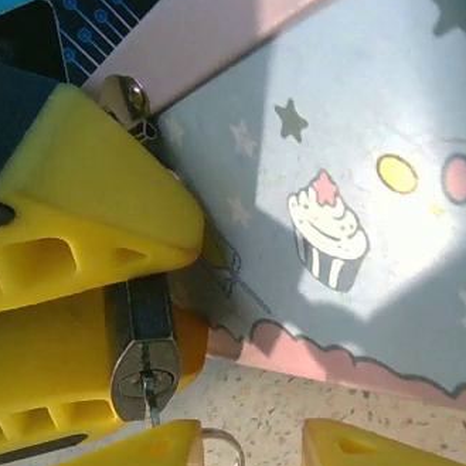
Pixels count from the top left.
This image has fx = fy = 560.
How should the gripper move sideways to get away from the thin key at [152, 404]: to the left or to the right? -> right
For the gripper to line itself up with the padlock at [140, 347], does it need to move left or right? -> left
Gripper should close in on the padlock at [140, 347]. Down or up in the image? -> up
